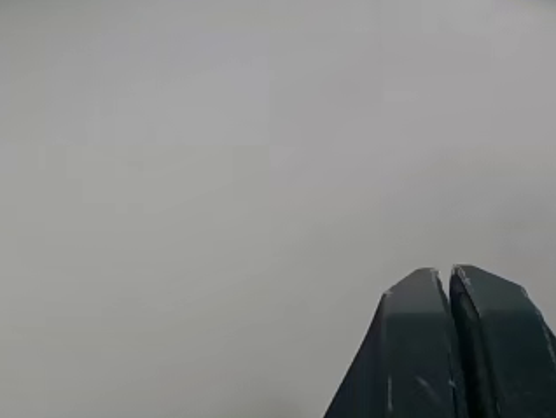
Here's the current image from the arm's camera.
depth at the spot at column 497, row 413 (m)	0.063
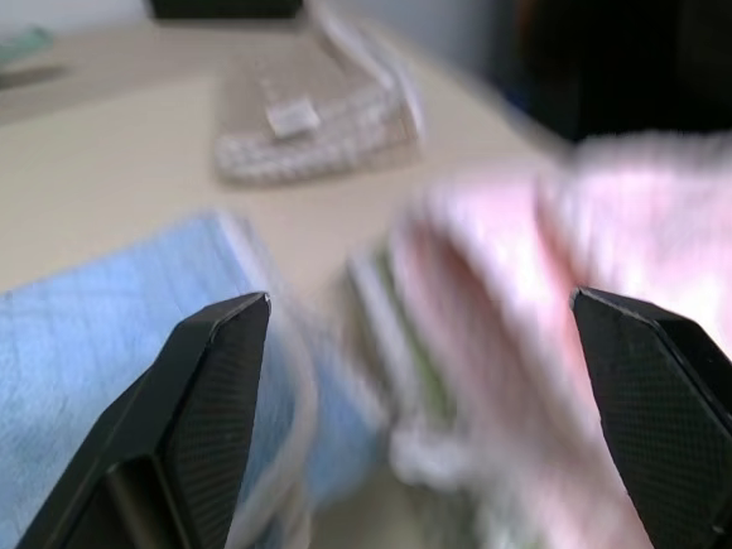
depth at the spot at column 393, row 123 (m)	0.309
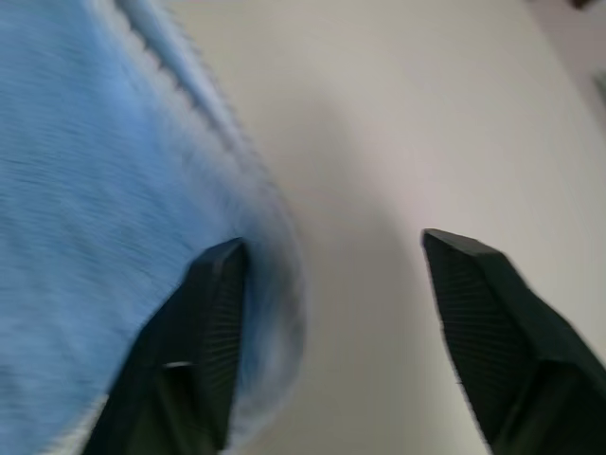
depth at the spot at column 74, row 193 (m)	0.095
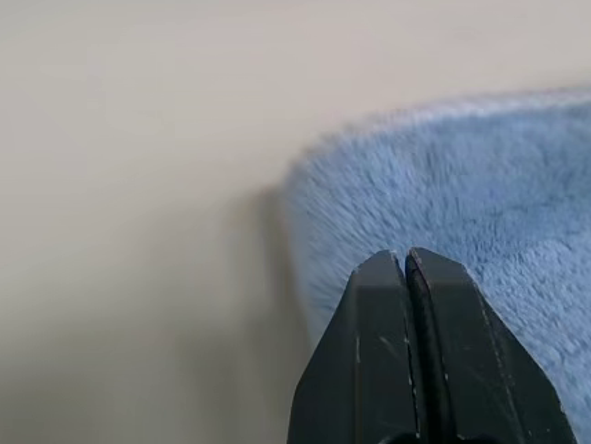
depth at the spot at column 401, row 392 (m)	0.062
